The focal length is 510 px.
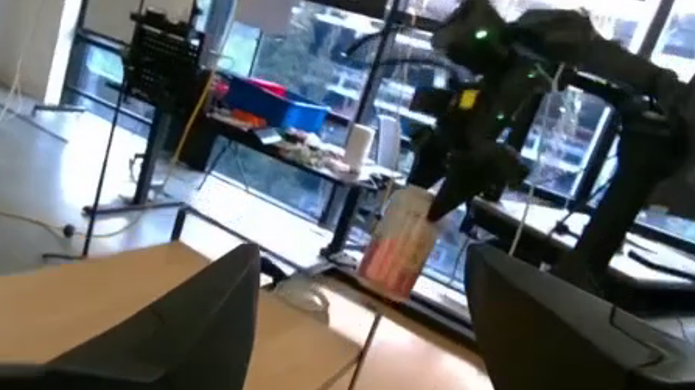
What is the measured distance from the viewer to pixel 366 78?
368.5 centimetres

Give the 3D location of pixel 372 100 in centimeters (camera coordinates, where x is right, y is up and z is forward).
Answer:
(17.5, 69.3, 366.7)

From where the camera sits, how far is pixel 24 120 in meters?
4.034

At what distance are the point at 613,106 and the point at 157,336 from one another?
0.753m

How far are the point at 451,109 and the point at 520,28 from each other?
12.5cm

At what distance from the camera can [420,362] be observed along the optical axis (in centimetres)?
70.1

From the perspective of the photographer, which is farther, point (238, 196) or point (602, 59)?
point (238, 196)

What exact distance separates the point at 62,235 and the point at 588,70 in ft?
8.440

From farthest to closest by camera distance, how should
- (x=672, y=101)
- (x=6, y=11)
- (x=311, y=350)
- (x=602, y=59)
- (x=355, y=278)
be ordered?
(x=6, y=11) → (x=355, y=278) → (x=672, y=101) → (x=602, y=59) → (x=311, y=350)

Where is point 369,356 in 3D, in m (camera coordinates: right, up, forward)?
(0.027, -0.212, 0.671)

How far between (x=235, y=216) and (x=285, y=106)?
1.219m

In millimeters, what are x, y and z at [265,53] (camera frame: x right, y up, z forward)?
(-647, 1106, 3861)

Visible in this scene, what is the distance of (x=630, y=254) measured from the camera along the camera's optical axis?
1.171 meters

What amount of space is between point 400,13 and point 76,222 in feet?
8.225

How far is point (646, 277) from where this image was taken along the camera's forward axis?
1.043m

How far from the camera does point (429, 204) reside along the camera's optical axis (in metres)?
0.559

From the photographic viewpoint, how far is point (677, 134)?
0.680m

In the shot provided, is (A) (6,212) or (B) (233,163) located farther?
(B) (233,163)

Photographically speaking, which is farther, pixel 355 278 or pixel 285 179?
pixel 285 179

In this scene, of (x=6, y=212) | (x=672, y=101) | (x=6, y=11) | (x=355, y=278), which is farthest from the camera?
(x=6, y=11)

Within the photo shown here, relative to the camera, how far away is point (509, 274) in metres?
0.090

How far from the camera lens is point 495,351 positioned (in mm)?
94

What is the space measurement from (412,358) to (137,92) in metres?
2.286
